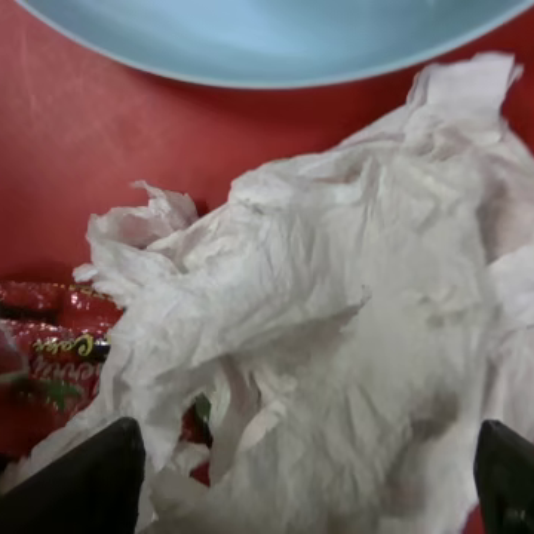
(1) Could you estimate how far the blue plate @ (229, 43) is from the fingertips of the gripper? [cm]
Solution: 9.5 centimeters
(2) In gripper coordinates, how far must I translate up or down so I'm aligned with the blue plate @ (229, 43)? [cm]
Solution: up 7.2 centimeters
